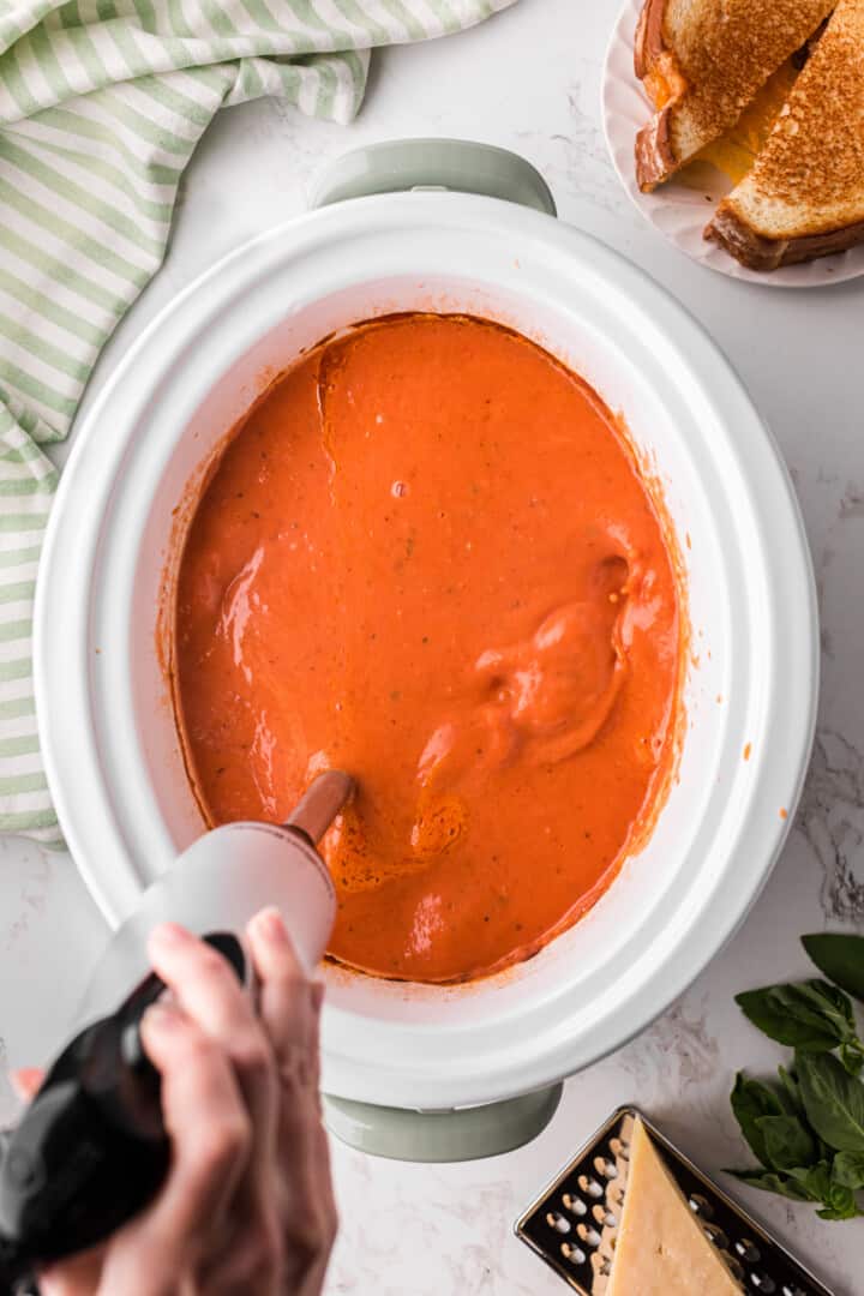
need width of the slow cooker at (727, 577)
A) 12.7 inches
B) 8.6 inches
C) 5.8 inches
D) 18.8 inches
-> A
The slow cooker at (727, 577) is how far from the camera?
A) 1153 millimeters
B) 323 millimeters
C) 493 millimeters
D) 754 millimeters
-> D
